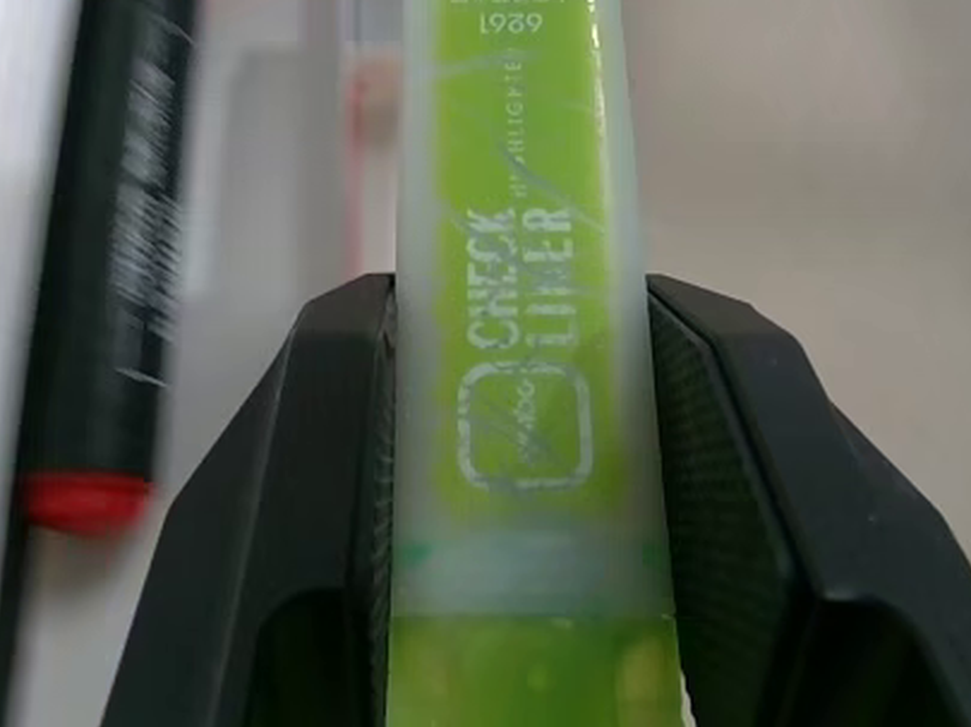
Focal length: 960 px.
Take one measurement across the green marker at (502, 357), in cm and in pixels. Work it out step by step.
Real size ≈ 2.3 cm
Endpoints: (399, 357), (648, 357)
Size in pixels = 648 - 399 = 249 px
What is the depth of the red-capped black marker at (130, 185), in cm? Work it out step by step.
Real size ≈ 2.1 cm
Endpoints: (58, 178), (177, 191)
Size in pixels = √((177 - 58)² + (191 - 178)²) = 120 px
Distance = focal length · real size / size in pixels = 960 · 2.1 / 120 = 16.8 cm
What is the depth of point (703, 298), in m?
0.088
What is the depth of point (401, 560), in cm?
7.9
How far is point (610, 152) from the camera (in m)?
0.097
